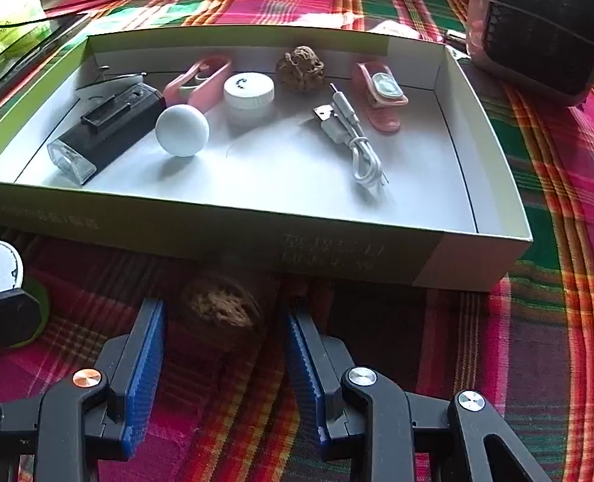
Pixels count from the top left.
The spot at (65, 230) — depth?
14 cm.

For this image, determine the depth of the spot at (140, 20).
29 cm.

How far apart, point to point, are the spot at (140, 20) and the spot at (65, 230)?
27 cm.

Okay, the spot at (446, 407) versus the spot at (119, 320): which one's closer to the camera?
The spot at (446, 407).

